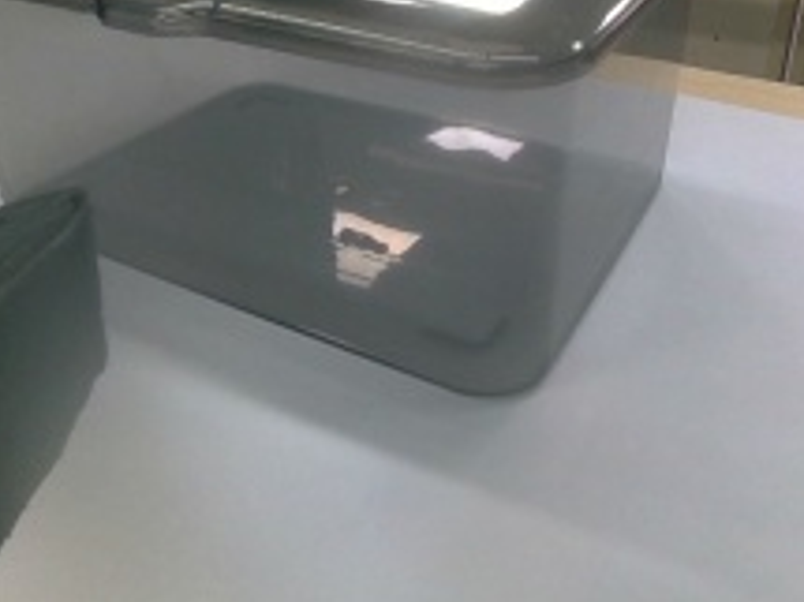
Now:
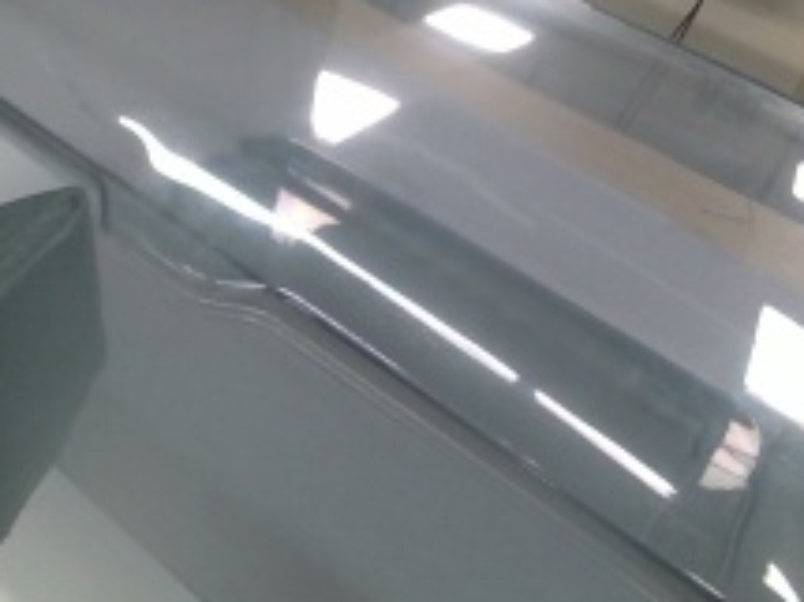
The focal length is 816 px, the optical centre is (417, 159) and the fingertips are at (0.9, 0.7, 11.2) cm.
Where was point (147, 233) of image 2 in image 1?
[125, 11]
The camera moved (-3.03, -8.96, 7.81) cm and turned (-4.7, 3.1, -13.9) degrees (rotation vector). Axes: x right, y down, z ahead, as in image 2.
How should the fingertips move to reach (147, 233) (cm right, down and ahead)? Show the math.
Same point in image 1: (125, 11)
Lens distortion: small
Without the rotation = (125, 11) rotated by (4.7, -3.1, 13.9) degrees = (122, -137)
Disparity in y = -137 - 233 = -370 px
Pixels from centre = -137 - 159 = -296 px
Depth = (focal length * move down - pixels from centre * move ahead) / disparity = (816 * (-8.96) - (-296) * 7.81) / (-370) = (-7311.36 - (-2311.76)) / (-370) = -4999.6 / (-370) = 13.5 cm
Right of the camera = (x - centre x) * depth / focal length = (147 - 417) * 13.5 / 816 = -4.5 cm
Down from the camera = (y - centre y) * depth / focal length = (233 - 159) * 13.5 / 816 = 1.2 cm
From the fingertips = (right, down, depth) - fingertips = (-4.5, 1.2, 13.5) - (0.9, 0.7, 11.2) = (-5.4, 0.5, 2.3) cm
Would closing now pinch that exact spot? no
